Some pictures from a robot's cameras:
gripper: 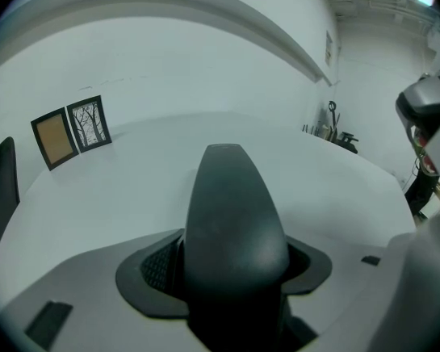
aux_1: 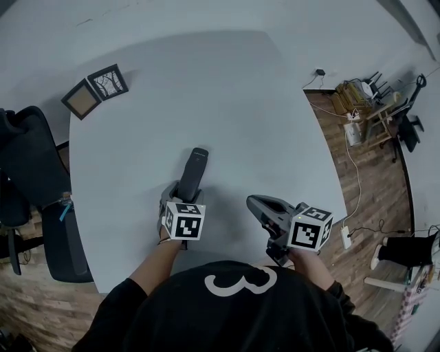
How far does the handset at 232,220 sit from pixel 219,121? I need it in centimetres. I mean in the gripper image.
52.8

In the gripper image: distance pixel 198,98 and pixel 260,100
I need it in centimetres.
57.8

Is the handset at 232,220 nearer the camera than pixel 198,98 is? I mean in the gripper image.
yep

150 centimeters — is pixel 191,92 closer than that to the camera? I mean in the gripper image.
yep

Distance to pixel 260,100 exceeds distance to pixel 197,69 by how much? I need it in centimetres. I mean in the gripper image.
35.9

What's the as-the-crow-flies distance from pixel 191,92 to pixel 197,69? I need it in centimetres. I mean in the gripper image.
13.8

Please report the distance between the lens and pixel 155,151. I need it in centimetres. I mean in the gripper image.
27.5

